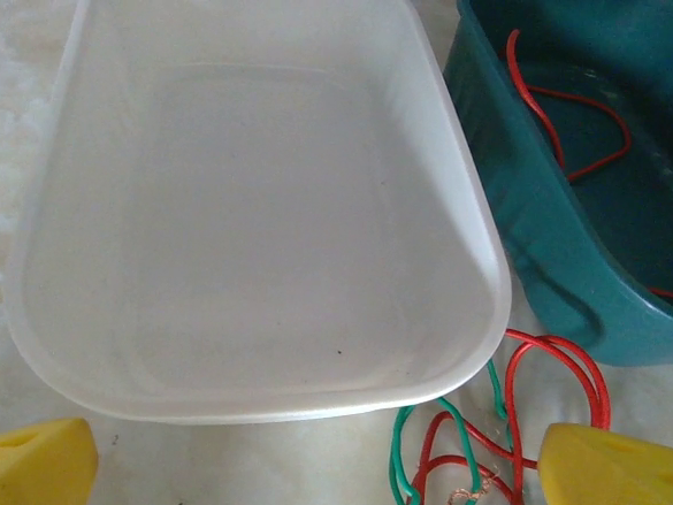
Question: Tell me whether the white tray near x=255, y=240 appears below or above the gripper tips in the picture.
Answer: above

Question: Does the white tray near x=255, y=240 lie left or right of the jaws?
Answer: left

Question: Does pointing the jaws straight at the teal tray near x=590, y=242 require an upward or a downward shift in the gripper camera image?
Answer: up

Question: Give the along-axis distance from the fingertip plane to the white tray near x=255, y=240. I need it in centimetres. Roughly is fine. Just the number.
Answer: 14

